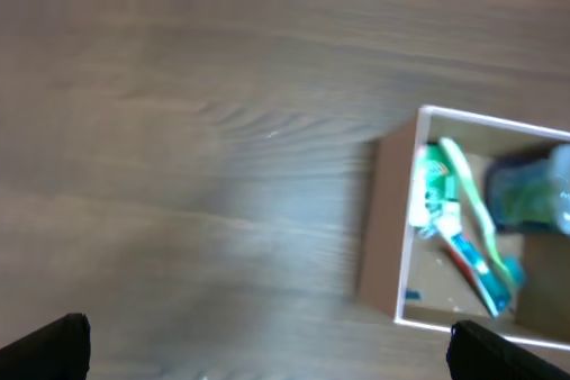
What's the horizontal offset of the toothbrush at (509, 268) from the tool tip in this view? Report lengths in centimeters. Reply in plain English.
Laterally, the toothbrush at (509, 268) lies away from the gripper tips by 26.2 cm right.

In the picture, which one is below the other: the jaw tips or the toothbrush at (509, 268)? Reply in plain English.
The jaw tips appear below the toothbrush at (509, 268) in the picture.

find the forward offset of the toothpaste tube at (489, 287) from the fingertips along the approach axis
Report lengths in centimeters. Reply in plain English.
The axial distance from the jaws to the toothpaste tube at (489, 287) is 23.7 cm.

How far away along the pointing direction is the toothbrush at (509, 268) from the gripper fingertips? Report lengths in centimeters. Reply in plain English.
Looking down the gripper's axis, the fingertips are behind the toothbrush at (509, 268) by 25.6 cm.

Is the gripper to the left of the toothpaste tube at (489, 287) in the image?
yes

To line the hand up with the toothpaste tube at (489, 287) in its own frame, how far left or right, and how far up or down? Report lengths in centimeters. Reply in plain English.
In the end effector's frame, pointing the fingers straight at the toothpaste tube at (489, 287) calls for a shift of 23.2 cm right and 17.8 cm down.

